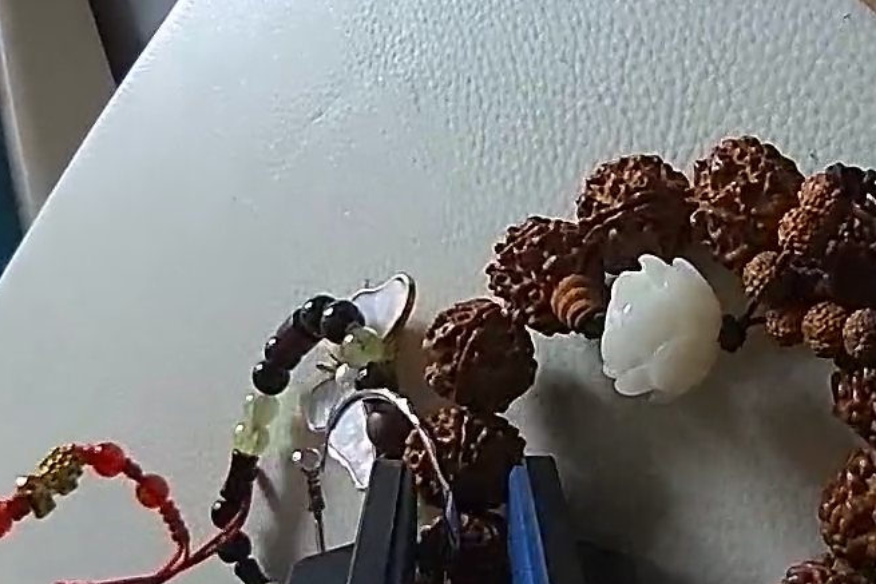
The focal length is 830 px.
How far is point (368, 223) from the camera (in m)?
0.169
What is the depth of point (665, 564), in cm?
12.1
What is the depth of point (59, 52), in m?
0.838
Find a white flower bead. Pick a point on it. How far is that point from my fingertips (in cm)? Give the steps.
Where the fingertips would meet: pixel (459, 505), depth ≈ 12.9 cm
White flower bead: pixel (660, 318), depth ≈ 10.4 cm
Ahead = object depth - fingertip depth = 10.4 - 12.9 = -2.5 cm
Right of the fingertips ≈ 2.6 cm
Down from the fingertips ≈ -3.1 cm
Straight-line distance = √(ahead² + right² + down²) = √((-2.5)² + 2.6² + (-3.1)²) = 4.8 cm
